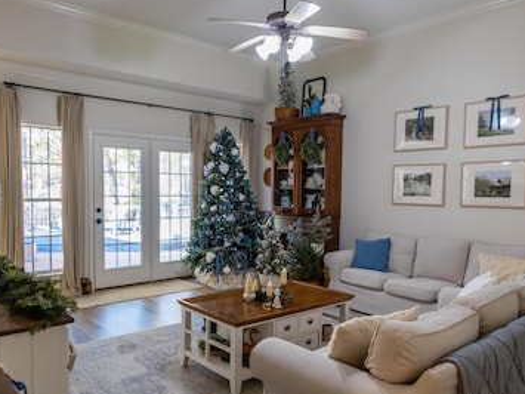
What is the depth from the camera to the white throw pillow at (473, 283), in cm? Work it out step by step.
Opposite edges: (455, 297), (496, 276)
Real size parallel to the image plane ≈ 40.2 cm
Apparent size = √((496 - 455)² + (297 - 276)²) = 46 px
Focal length ≈ 430 px
Distance = focal length × real size / apparent size = 430 × 40.2 / 46 = 375.8 cm
